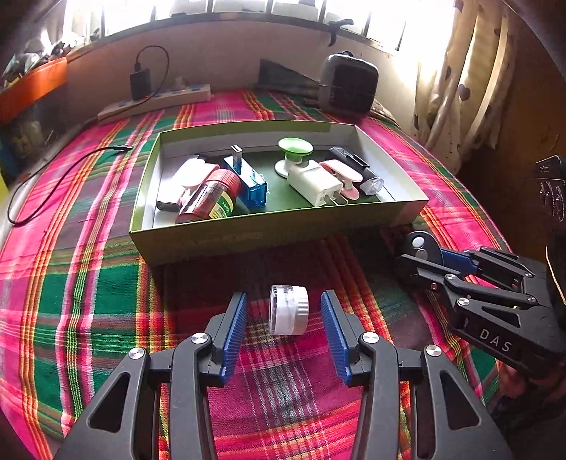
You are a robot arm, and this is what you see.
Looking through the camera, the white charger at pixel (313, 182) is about 17.7 cm away.
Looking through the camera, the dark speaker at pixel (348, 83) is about 32.4 cm away.
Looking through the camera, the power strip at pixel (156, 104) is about 32.3 cm away.
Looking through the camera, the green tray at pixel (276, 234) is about 14.2 cm away.
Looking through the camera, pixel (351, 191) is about 19.6 cm away.
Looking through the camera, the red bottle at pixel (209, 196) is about 13.2 cm away.
